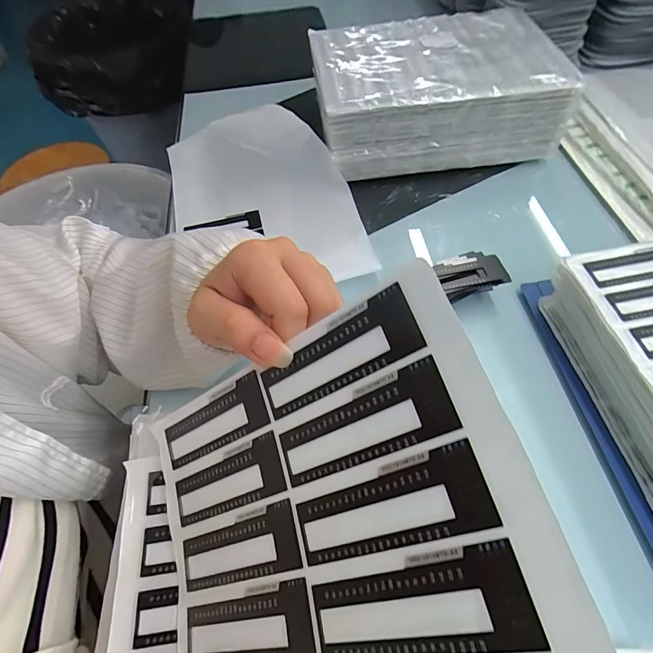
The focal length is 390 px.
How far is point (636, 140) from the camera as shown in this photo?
0.44 metres

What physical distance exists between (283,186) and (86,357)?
0.29 metres

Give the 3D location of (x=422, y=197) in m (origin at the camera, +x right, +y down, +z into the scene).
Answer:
(0.121, -0.162, 0.491)

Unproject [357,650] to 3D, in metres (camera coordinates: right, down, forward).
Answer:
(0.012, 0.121, 0.146)

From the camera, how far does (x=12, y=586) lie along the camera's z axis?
0.758 ft

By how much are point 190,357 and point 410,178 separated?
343 mm

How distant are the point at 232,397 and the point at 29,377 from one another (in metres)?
0.17

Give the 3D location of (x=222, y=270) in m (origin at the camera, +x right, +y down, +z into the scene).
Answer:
(-0.056, -0.030, 0.210)

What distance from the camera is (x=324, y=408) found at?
17.8 centimetres

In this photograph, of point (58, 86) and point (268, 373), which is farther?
point (58, 86)

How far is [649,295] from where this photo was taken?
0.991 feet

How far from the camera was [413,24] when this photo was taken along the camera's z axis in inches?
18.57

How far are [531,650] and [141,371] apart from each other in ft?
0.95

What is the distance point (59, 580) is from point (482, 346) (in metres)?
0.37

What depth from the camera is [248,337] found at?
0.19m

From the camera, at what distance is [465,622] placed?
4.98 inches

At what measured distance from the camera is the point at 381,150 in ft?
1.44

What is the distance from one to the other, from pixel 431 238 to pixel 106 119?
1214 millimetres

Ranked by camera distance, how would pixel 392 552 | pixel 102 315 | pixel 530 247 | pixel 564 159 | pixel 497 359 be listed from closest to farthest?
pixel 392 552 < pixel 102 315 < pixel 497 359 < pixel 564 159 < pixel 530 247

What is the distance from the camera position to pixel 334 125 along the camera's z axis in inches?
15.91

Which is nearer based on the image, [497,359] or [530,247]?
[497,359]

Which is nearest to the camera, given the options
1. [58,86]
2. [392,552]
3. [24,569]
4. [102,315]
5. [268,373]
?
[392,552]
